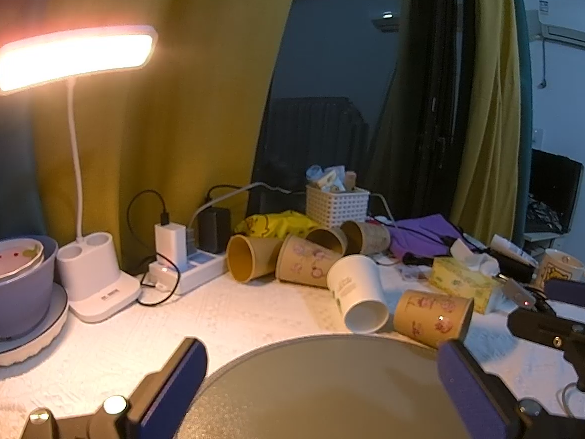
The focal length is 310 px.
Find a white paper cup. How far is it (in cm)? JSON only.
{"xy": [353, 278], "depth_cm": 36.7}
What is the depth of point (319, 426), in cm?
22.3
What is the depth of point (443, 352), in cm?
10.9
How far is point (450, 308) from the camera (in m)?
0.308
